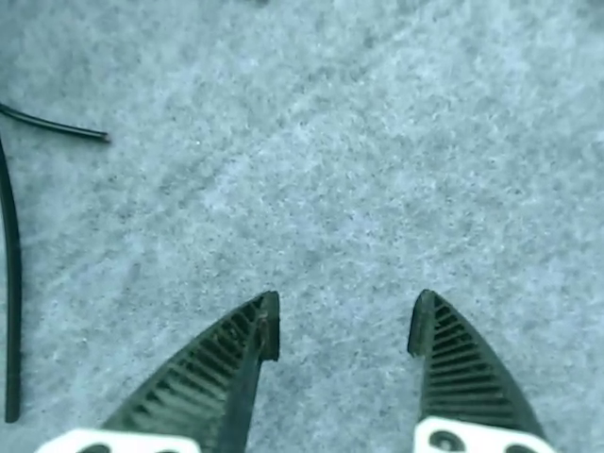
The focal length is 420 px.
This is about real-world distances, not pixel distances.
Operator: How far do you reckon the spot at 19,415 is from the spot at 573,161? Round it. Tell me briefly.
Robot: They're about 0.20 m apart.
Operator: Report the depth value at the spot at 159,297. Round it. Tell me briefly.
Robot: Close to 0.14 m.
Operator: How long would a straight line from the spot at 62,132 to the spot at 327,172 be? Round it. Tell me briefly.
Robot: Approximately 0.09 m.
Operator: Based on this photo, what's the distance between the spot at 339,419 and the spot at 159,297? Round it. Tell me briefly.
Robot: The distance is about 0.07 m.
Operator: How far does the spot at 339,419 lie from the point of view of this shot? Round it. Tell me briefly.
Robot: Roughly 0.13 m.
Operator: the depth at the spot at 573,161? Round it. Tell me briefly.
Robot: Approximately 0.13 m.
